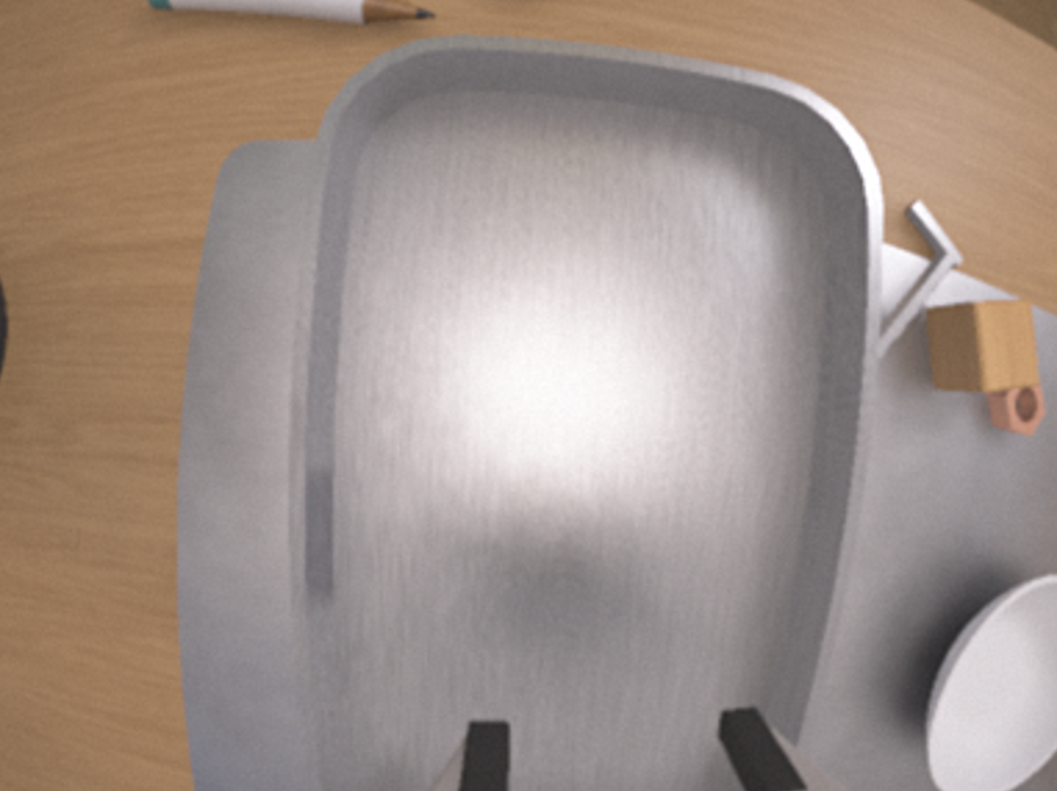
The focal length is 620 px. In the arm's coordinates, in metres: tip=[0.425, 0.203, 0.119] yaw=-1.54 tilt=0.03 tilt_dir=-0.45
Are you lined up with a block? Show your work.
Block: at (983, 345)
Going straight down, the gripper lands at: (578, 595)
Offset right in the image ~ 0.154 m
Offset up in the image ~ 0.100 m
Image right, in the arm's axes = (cos(yaw), sin(yaw)) = (cos(-1.54), sin(-1.54)) = (0.031, -1.000)
Image up, in the arm's axes = (-sin(yaw), cos(yaw)) = (1.000, 0.031)
Move = offset right * image right + offset up * image up = 0.154 * (0.031, -1.000) + 0.100 * (1.000, 0.031) = (0.105, -0.151) m
Target = tip + move = (0.425, 0.203) + (0.105, -0.151) = (0.530, 0.052) m
Length of the move = sqrt(0.105**2 + (-0.151)**2) = 0.184 m
Lined up (within 0.02 m)? 0.184 >= 0.02, so no
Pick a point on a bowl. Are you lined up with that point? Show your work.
Bowl: at (1013, 686)
Going straight down, the gripper lands at: (578, 595)
Offset right in the image ~ 0.239 m
Offset up in the image ~ -0.070 m
Image right, in the arm's axes = (cos(yaw), sin(yaw)) = (cos(-1.54), sin(-1.54)) = (0.031, -1.000)
Image up, in the arm's axes = (-sin(yaw), cos(yaw)) = (1.000, 0.031)
Move = offset right * image right + offset up * image up = 0.239 * (0.031, -1.000) + (-0.070) * (1.000, 0.031) = (-0.063, -0.241) m
Target = tip + move = (0.425, 0.203) + (-0.063, -0.241) = (0.362, -0.038) m
Length of the move = sqrt((-0.063)**2 + (-0.241)**2) = 0.249 m
Lined up (within 0.02 m)? 0.249 >= 0.02, so no
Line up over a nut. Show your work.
Nut: at (1025, 406)
Going straight down, the gripper lands at: (578, 595)
Offset right in the image ~ 0.212 m
Offset up in the image ~ 0.077 m
Image right, in the arm's axes = (cos(yaw), sin(yaw)) = (cos(-1.54), sin(-1.54)) = (0.031, -1.000)
Image up, in the arm's axes = (-sin(yaw), cos(yaw)) = (1.000, 0.031)
Move = offset right * image right + offset up * image up = 0.212 * (0.031, -1.000) + 0.077 * (1.000, 0.031) = (0.084, -0.210) m
Target = tip + move = (0.425, 0.203) + (0.084, -0.210) = (0.509, -0.007) m
Length of the move = sqrt(0.084**2 + (-0.210)**2) = 0.226 m
Lined up before the move (within 0.02 m)? 0.226 >= 0.02, so no
